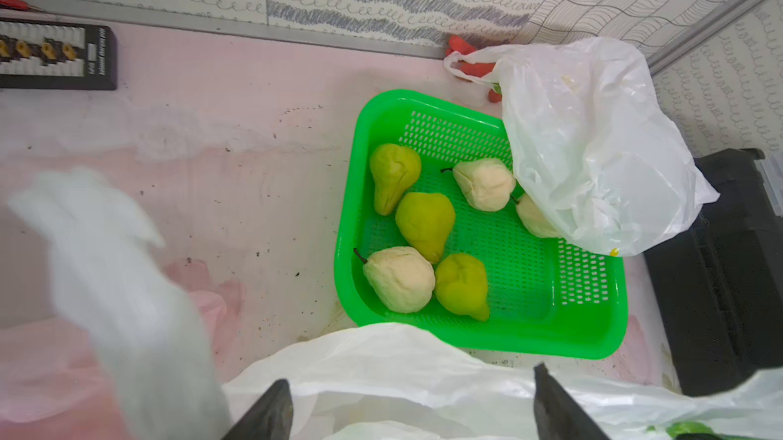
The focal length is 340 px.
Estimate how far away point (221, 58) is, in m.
0.432
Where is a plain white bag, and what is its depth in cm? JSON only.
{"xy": [607, 173], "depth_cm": 42.5}
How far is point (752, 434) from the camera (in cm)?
16.1
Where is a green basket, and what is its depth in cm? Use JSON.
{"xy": [558, 288], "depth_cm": 50.3}
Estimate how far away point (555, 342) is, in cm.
37.9
